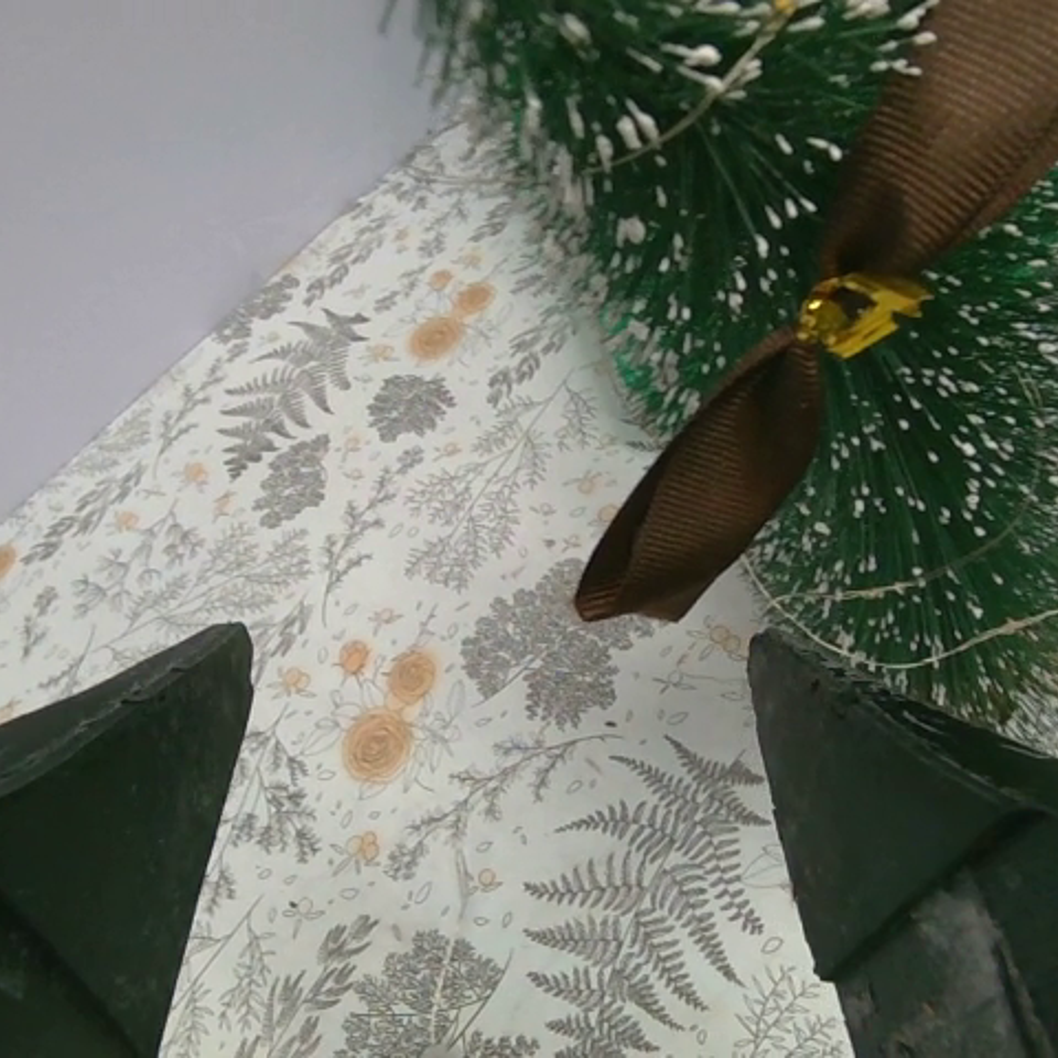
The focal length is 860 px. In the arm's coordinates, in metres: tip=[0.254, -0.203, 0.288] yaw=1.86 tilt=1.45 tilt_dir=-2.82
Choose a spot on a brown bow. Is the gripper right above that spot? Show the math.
Brown bow: at (834, 331)
Spot straight below the gripper: (685, 919)
Offset right in the picture ≈ 0.058 m
Offset up in the picture ≈ 0.015 m
Picture right, in the arm's axes = (cos(yaw), sin(yaw)) = (cos(1.86), sin(1.86)) = (-0.285, 0.958)
Picture up, in the arm's axes = (-sin(yaw), cos(yaw)) = (-0.958, -0.285)
Move = offset right * picture right + offset up * picture up = 0.058 * (-0.285, 0.958) + 0.015 * (-0.958, -0.285) = (-0.031, 0.051) m
Target = tip + move = (0.254, -0.203) + (-0.031, 0.051) = (0.223, -0.152) m
Distance to move = sqrt((-0.031)^2 + 0.051^2) = 0.060 m
Lined up (within 0.02 m)? 0.060 >= 0.02, so no
